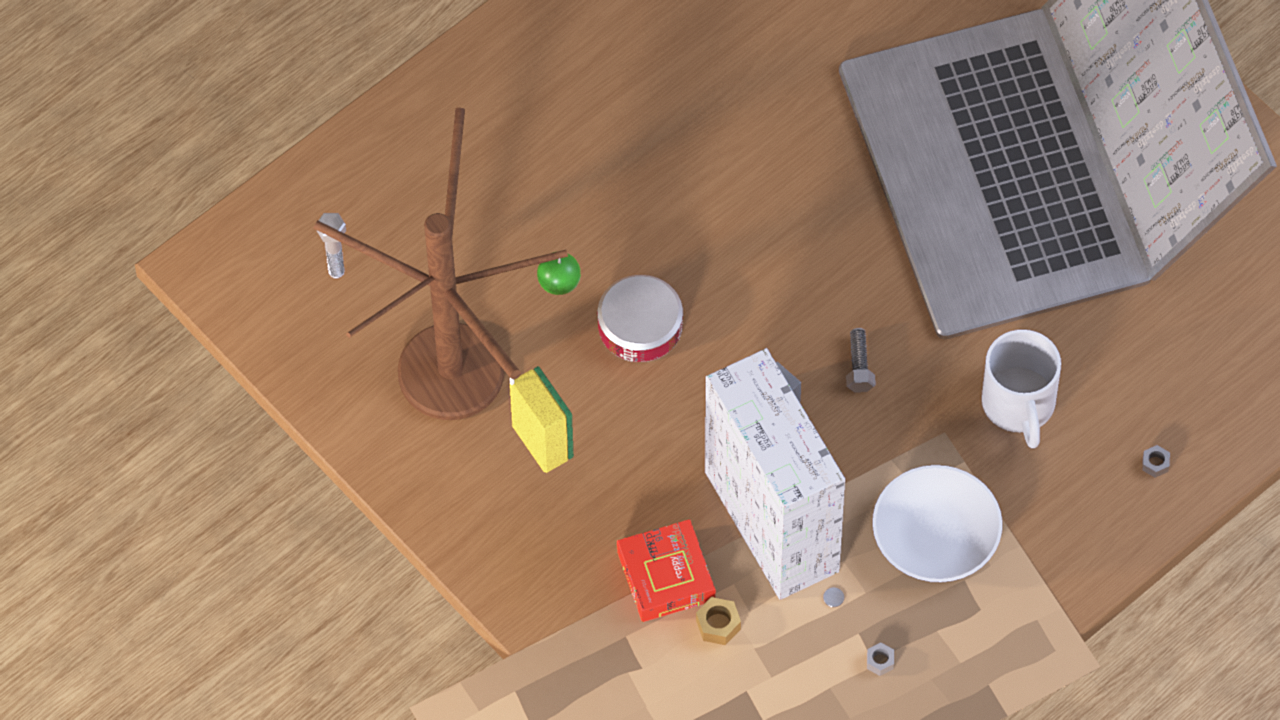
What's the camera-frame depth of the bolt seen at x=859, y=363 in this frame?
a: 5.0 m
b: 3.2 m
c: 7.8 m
a
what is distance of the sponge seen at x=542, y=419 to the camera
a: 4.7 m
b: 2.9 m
a
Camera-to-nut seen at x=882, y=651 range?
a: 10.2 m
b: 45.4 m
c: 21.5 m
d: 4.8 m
d
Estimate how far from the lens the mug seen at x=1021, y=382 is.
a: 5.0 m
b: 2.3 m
a
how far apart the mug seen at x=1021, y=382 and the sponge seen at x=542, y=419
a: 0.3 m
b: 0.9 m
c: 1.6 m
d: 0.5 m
d
